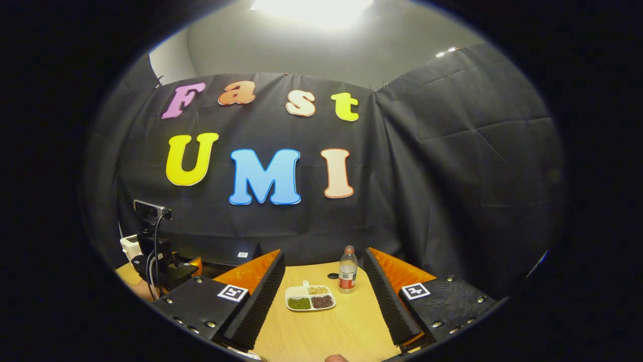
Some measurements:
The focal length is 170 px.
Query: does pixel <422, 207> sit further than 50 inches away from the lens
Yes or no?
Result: No
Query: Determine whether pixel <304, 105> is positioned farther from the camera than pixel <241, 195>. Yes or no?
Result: Yes
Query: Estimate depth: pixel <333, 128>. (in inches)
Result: 34 inches
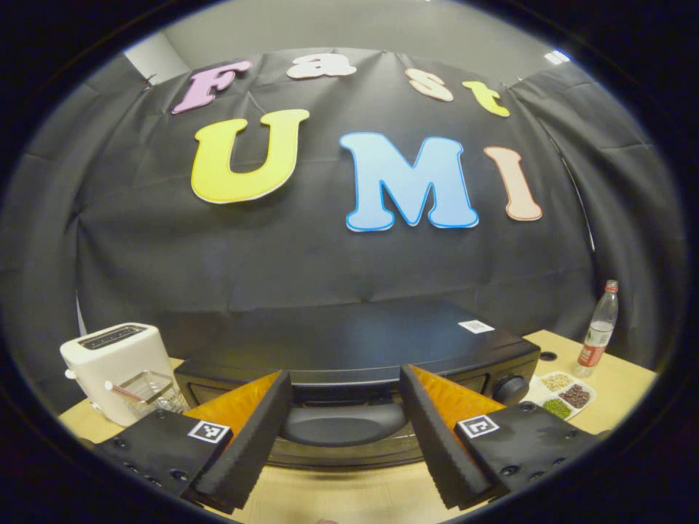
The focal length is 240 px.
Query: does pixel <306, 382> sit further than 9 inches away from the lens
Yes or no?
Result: No
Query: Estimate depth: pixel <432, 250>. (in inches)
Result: 22 inches
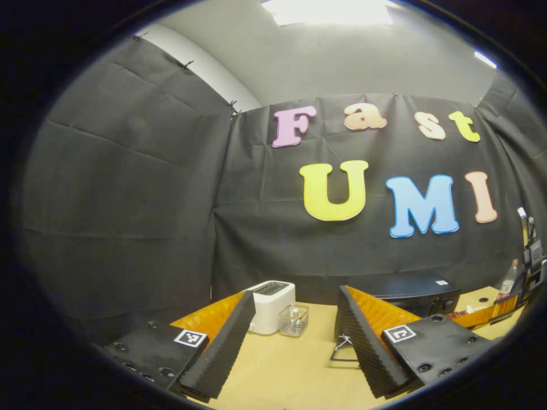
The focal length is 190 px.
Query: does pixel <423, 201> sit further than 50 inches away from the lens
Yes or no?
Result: No
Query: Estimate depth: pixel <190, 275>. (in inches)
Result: 31 inches
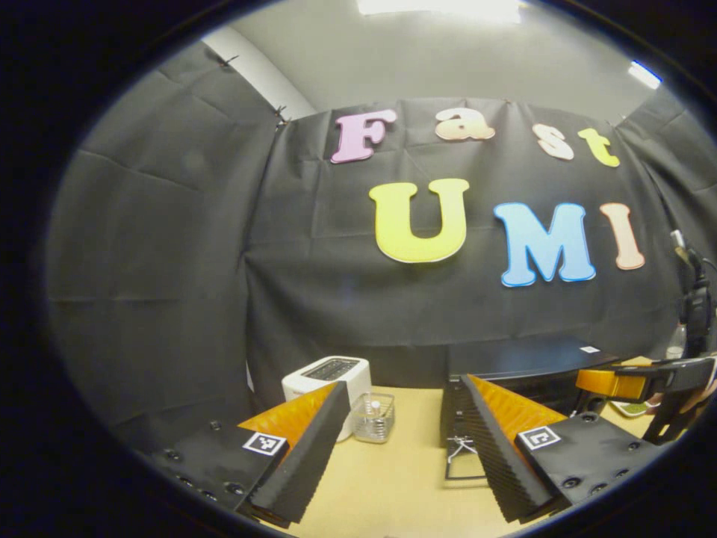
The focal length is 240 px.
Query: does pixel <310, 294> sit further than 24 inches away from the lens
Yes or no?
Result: Yes
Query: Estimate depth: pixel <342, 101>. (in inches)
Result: 89 inches
